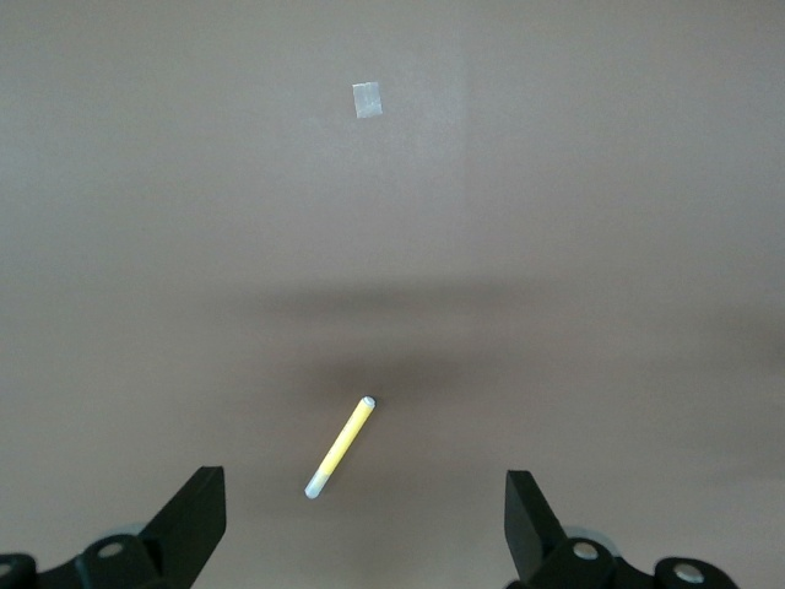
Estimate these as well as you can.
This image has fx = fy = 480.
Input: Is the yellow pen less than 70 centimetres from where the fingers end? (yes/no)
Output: yes
